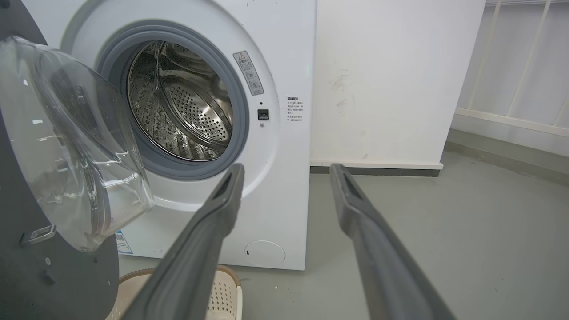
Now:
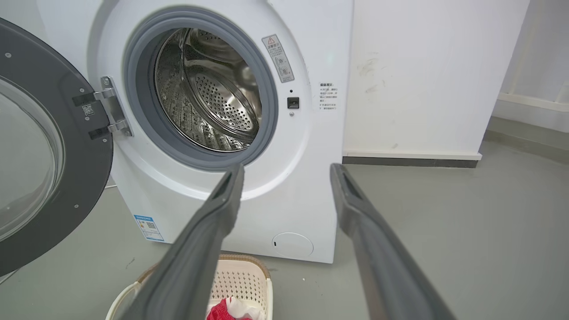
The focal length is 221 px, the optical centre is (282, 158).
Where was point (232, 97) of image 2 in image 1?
[207, 107]
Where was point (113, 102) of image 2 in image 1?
[82, 110]
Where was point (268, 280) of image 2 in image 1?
[238, 288]
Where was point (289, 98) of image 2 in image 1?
[259, 110]
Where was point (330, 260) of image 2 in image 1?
[302, 267]
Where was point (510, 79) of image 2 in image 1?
[467, 96]
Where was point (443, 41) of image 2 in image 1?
[405, 60]
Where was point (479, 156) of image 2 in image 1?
[441, 166]
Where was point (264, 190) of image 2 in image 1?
hidden
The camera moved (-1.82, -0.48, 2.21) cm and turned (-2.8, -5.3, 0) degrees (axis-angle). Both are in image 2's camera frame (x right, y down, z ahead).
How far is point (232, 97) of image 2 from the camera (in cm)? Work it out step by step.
In image 1: (207, 107)
Lens distortion: small
Without the rotation = (207, 107) rotated by (2.8, 5.3, 0) degrees = (228, 97)
Shift in x = 228 - 232 = -4 px, too small to triangulate
Depth by eye ≈ 83.6 cm
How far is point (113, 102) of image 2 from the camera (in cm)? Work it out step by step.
In image 1: (82, 110)
Lens distortion: small
Without the rotation = (82, 110) rotated by (2.8, 5.3, 0) degrees = (114, 103)
Shift in x = 114 - 113 = 1 px, too small to triangulate
Depth by eye ≈ 48.8 cm
